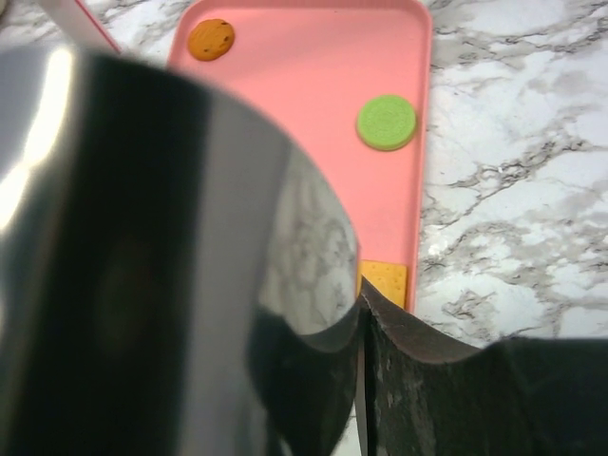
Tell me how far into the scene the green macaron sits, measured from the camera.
Relative to the camera, the green macaron sits at a depth of 283 mm.

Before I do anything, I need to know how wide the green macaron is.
The green macaron has a width of 44 mm.

